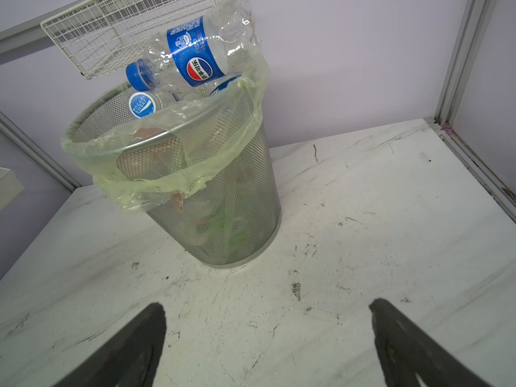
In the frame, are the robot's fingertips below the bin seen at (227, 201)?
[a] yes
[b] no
a
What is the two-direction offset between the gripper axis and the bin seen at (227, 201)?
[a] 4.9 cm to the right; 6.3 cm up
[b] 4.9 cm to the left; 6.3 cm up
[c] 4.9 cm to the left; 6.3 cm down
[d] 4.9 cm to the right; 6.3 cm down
c
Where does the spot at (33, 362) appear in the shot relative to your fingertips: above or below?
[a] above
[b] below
b
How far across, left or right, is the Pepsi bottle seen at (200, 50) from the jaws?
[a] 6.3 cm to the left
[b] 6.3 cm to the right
a
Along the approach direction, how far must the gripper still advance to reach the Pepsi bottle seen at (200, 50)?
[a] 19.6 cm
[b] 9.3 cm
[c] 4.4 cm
a
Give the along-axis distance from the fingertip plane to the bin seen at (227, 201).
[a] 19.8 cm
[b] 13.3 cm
a
